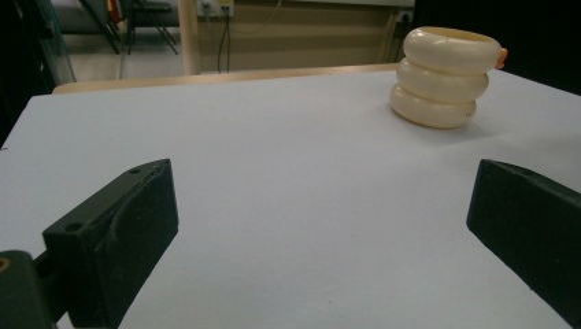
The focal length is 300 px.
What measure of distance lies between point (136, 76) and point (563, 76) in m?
2.582

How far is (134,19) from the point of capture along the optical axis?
307.4 cm

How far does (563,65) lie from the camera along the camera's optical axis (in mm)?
858

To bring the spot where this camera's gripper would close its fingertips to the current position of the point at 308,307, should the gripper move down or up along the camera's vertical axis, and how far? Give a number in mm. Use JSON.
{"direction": "down", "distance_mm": 74}

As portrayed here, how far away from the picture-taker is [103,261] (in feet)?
0.198

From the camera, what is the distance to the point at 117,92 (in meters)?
0.366

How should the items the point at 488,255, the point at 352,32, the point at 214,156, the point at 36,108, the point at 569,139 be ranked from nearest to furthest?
the point at 488,255 → the point at 214,156 → the point at 36,108 → the point at 569,139 → the point at 352,32

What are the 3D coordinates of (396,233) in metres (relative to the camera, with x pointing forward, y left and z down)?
(0.207, -0.074, 0.048)

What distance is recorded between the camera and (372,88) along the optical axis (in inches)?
18.13

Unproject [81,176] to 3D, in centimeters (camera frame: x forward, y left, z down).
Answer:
(23.0, 16.3, 0.9)

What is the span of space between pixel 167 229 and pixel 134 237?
0.62 inches

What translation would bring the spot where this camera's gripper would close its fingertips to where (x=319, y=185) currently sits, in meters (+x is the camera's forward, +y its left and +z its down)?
(0.133, -0.014, 0.015)

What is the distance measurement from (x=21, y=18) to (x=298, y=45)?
1.164 m

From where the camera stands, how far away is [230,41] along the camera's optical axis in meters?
1.506

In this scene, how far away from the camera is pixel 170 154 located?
0.266 metres

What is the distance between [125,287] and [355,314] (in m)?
0.125

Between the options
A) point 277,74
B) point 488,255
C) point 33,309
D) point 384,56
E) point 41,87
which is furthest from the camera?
point 384,56

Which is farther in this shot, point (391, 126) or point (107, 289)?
point (391, 126)

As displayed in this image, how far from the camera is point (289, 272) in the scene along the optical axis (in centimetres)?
17.4

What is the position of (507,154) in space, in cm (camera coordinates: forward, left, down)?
(32.1, -23.6, -1.1)

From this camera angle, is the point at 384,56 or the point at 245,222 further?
the point at 384,56

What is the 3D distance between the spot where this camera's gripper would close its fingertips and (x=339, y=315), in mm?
89

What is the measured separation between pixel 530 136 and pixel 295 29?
4.721 feet

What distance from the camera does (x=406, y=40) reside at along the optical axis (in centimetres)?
34.5

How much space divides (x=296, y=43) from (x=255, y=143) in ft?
4.903

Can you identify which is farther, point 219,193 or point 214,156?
point 214,156

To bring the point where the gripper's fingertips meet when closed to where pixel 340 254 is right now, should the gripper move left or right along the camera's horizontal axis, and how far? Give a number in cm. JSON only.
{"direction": "right", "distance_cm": 2.2}
